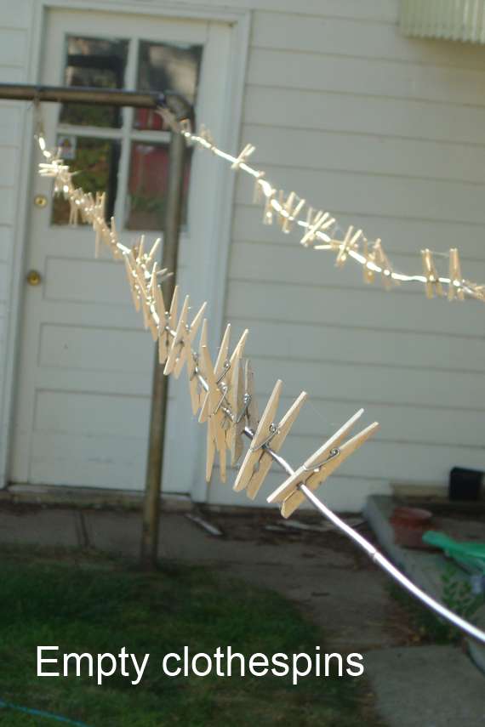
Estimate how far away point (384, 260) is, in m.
2.574
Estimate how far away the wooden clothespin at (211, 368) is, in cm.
209.5
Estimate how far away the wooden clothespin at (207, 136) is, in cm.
400.0
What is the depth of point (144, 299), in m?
3.022
